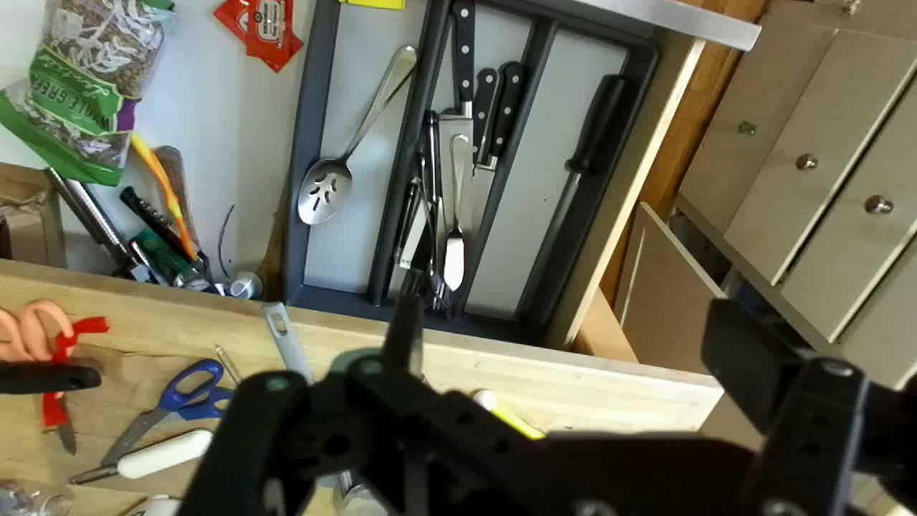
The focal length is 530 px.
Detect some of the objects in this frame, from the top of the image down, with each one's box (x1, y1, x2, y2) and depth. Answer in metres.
- green plastic food bag: [0, 0, 174, 186]; 0.484 m
- gray cutlery tray: [284, 0, 658, 343]; 0.669 m
- black handled knife: [452, 0, 475, 117]; 0.550 m
- wooden drawer: [680, 16, 834, 234]; 1.159 m
- wooden drawer: [725, 31, 917, 284]; 0.936 m
- slotted metal spoon: [297, 46, 417, 225]; 0.598 m
- black handled knife: [472, 68, 500, 163]; 0.563 m
- wooden drawer: [782, 85, 917, 341]; 0.895 m
- orange plastic utensil: [131, 132, 198, 264]; 0.596 m
- wooden drawer: [838, 244, 917, 388]; 0.829 m
- orange handled scissors: [0, 300, 74, 363]; 0.465 m
- gray handled utensil: [263, 303, 314, 385]; 0.475 m
- blue scissors: [102, 359, 234, 466]; 0.524 m
- black handled knife: [0, 363, 101, 394]; 0.463 m

